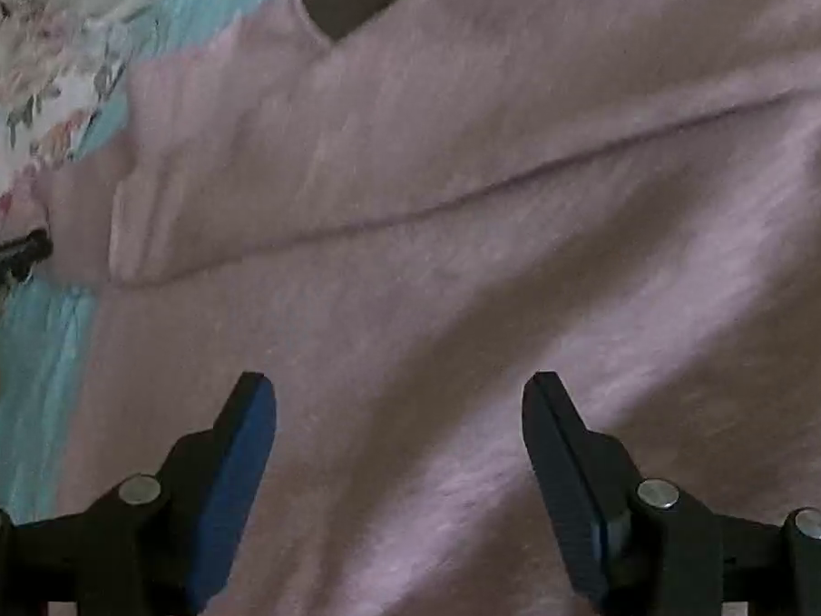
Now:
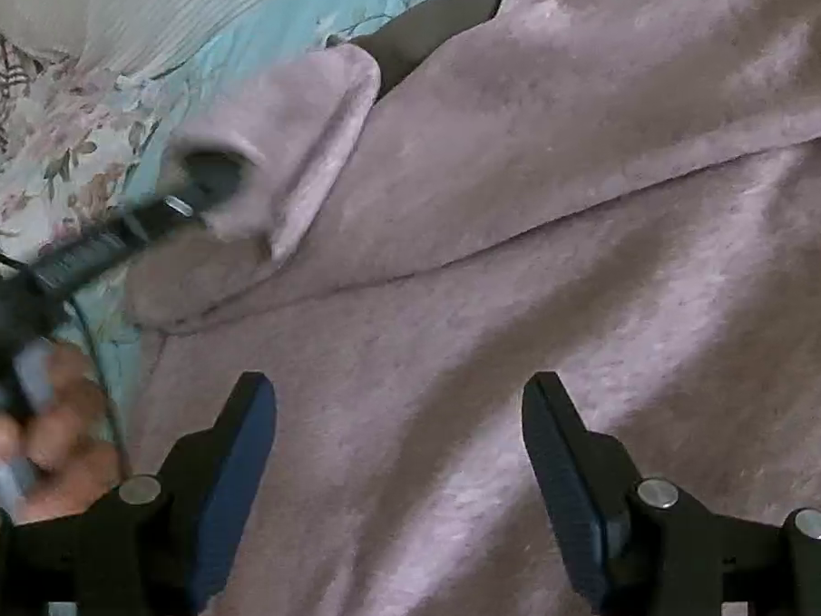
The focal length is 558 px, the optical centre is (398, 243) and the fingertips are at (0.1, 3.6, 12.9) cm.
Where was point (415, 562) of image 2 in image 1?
[394, 554]
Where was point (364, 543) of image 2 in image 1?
[333, 530]
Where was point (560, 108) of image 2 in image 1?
[563, 44]
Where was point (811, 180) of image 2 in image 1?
out of view
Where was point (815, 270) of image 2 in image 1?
out of view
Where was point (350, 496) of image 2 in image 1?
[317, 475]
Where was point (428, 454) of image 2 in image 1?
[409, 431]
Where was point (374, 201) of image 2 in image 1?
[349, 141]
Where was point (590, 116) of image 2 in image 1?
[598, 53]
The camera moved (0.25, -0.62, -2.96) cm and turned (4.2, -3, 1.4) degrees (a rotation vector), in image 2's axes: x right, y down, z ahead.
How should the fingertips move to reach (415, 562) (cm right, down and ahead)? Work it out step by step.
Match in image 1: (394, 554)
Lens distortion: too large to triangulate
Estimated depth ≈ 17.0 cm
Right of the camera ≈ 0.6 cm
Down from the camera ≈ 11.0 cm
Offset = (right, down, depth) − fingertips = (0.6, 11.0, 17.0) − (0.1, 3.6, 12.9) = (0.5, 7.4, 4.1) cm
Would the fingertips close on that exact spot? no
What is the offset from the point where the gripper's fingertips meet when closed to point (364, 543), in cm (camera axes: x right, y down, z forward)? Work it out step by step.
Match in image 1: (333, 530)
Lens distortion: too large to triangulate
Estimated depth ≈ 18.5 cm
Right of the camera ≈ -1.3 cm
Down from the camera ≈ 11.1 cm
Offset = (right, down, depth) − fingertips = (-1.3, 11.1, 18.5) − (0.1, 3.6, 12.9) = (-1.4, 7.5, 5.6) cm
Would the fingertips close on that exact spot? no
